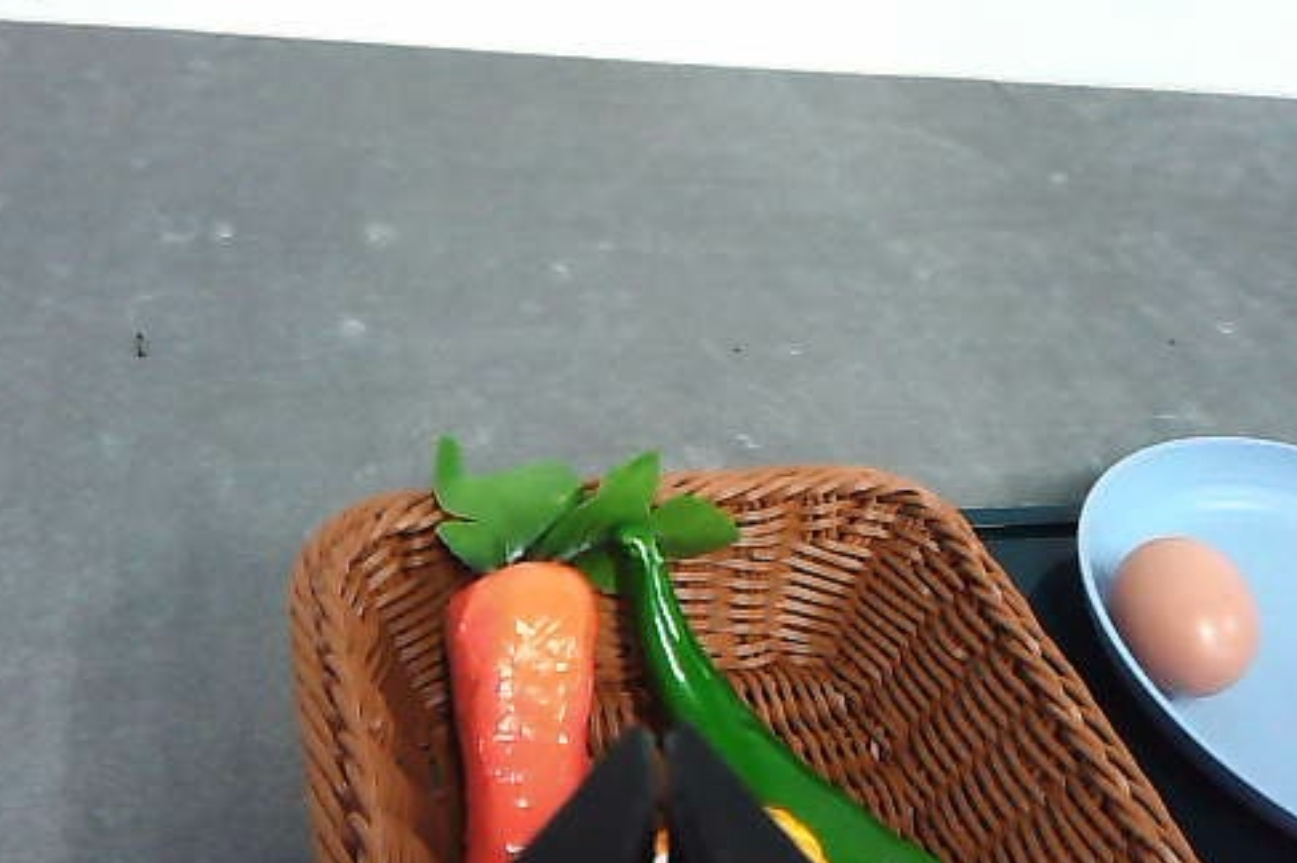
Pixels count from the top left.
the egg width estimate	4.7 cm
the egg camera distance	40.6 cm
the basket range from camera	37.8 cm
